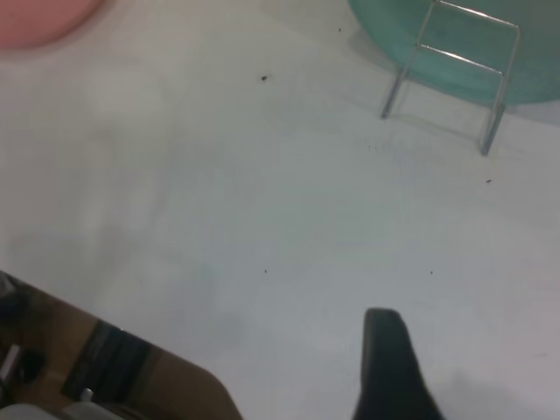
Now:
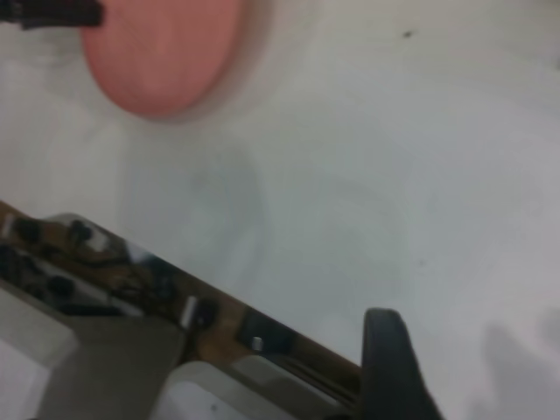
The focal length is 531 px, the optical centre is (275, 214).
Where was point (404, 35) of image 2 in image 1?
[263, 78]
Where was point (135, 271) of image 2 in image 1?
out of view
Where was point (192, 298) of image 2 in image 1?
[15, 347]
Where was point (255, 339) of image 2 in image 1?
[85, 391]
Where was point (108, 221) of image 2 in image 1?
out of view
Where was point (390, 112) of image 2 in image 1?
[247, 141]
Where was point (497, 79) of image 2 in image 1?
[335, 122]
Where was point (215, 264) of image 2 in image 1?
[65, 274]
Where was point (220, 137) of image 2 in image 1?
[81, 150]
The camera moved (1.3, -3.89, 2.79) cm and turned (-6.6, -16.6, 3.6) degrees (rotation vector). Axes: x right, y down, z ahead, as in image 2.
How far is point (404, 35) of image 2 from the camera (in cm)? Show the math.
In image 1: (263, 78)
Lens distortion: small
Corrected for the turn = (263, 78) rotated by (6.6, 16.6, -3.6) degrees = (412, 0)
Disparity in y = 0 - 35 = -35 px
Pixels from centre = 0 - 214 = -214 px
Depth = (focal length × move down - pixels from centre × move ahead) / disparity = (531 × (-3.89) - (-214) × 2.79) / (-35) = (-2065.59 - (-597.06)) / (-35) = -1468.53 / (-35) = 42.0 cm
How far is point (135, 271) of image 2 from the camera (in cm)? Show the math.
In image 1: out of view, so can't triangulate
Depth by eye ≈ 158.3 cm
